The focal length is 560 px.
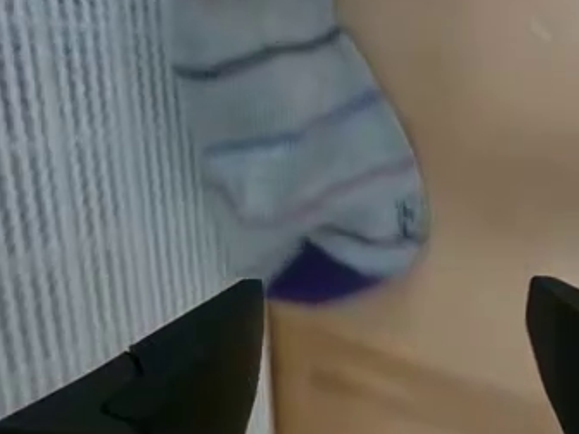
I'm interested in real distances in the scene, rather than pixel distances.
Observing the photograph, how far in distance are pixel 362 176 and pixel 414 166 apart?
0.015 m

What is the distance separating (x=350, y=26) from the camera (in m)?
0.161

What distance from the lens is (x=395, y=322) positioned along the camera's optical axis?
0.174 m

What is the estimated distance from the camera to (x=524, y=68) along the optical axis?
0.132 metres

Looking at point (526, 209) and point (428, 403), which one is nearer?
point (526, 209)

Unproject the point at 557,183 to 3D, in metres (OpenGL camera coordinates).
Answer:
(0.067, 0.008, -0.133)

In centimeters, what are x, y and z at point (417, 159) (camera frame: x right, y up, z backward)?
(3.7, 1.6, -15.7)

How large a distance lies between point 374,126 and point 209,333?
9.4cm

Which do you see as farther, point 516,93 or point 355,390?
point 355,390

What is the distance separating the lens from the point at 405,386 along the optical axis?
0.579 feet

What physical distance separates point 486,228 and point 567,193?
0.078 feet

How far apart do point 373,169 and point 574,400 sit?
0.292 ft

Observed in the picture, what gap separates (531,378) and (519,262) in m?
0.033

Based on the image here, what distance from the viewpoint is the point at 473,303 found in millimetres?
155

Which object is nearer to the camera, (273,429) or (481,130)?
(481,130)

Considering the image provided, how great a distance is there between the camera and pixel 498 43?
0.135 m

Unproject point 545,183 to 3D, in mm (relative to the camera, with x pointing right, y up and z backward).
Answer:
(65, 9, -135)

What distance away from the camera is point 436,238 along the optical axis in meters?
0.158

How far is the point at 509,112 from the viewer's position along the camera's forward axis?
0.137 m

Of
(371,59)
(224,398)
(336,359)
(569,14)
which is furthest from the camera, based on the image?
(336,359)

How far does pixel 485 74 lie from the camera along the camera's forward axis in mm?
139

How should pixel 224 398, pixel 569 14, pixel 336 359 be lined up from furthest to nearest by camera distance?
pixel 336 359, pixel 569 14, pixel 224 398

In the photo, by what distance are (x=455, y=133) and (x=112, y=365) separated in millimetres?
108
